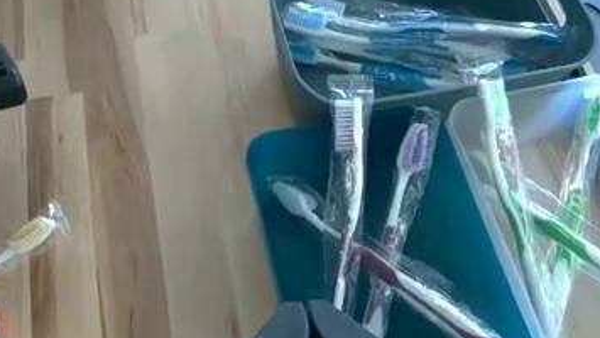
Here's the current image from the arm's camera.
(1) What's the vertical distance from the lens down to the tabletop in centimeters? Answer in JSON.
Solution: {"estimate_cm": 34.6}
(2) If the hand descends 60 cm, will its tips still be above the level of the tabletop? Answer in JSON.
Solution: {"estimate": false}
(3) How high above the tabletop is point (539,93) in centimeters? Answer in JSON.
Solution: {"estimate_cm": 6.2}
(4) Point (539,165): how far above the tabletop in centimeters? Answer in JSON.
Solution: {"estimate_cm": 2.3}
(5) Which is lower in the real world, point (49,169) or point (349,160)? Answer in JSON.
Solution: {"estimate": "point (49,169)"}
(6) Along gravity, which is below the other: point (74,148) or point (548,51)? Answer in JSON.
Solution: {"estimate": "point (74,148)"}
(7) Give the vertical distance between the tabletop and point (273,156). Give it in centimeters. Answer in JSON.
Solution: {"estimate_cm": 4.8}
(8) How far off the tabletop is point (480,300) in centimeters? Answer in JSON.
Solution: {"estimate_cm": 5.7}
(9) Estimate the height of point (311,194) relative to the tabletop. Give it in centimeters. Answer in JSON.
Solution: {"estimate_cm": 2.9}
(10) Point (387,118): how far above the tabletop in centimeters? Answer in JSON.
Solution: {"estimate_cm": 7.1}
